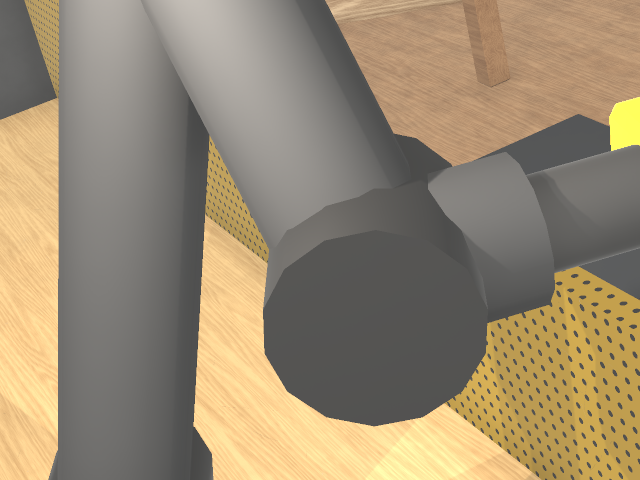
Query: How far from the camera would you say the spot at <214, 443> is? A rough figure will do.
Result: around 1061 millimetres
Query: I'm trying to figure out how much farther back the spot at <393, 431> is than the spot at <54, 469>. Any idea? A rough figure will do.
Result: around 219 millimetres
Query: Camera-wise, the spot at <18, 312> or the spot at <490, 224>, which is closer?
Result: the spot at <490, 224>
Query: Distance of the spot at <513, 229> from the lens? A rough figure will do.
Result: around 605 millimetres
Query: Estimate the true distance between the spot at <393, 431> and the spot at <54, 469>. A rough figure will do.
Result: around 296 millimetres
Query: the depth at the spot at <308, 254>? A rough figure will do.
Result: around 572 millimetres
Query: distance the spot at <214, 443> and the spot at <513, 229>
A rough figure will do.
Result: around 506 millimetres
